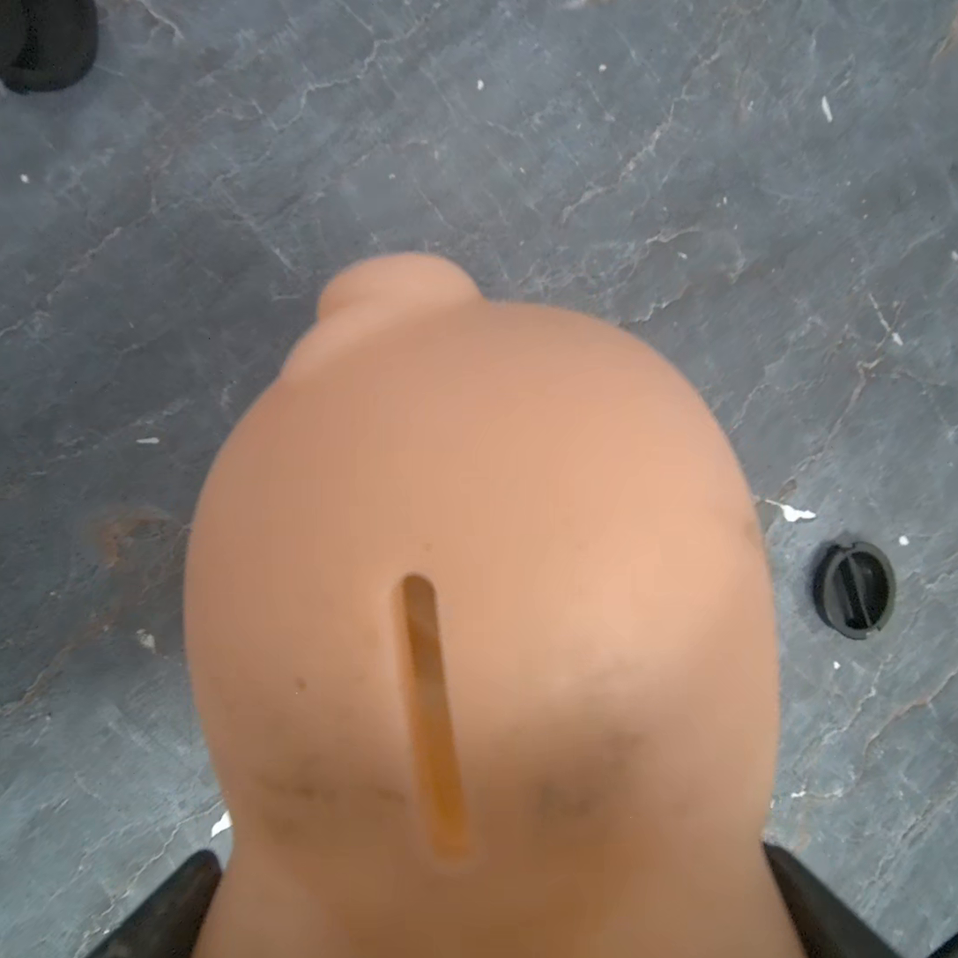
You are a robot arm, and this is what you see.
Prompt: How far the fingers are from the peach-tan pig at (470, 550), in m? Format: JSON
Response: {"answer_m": 0.056}

